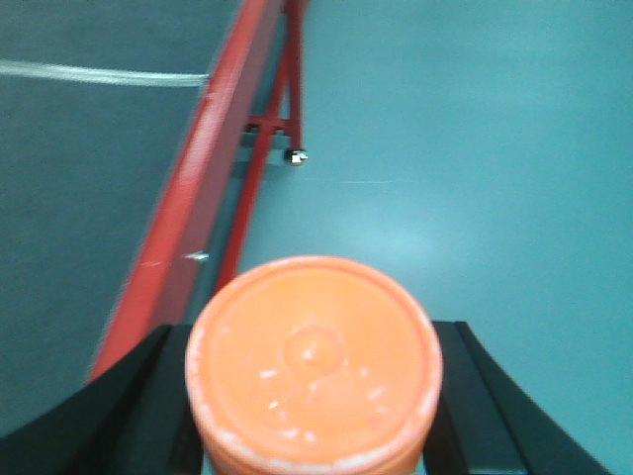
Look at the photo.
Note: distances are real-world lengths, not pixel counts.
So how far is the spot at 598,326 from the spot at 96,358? 1.30m
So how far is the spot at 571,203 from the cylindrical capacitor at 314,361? 1.63m
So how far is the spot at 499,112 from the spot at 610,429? 1.03m
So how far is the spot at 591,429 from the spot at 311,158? 1.06m
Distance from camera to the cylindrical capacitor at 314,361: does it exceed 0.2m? no
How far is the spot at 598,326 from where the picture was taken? 1.30m
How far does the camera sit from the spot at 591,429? 1.17m
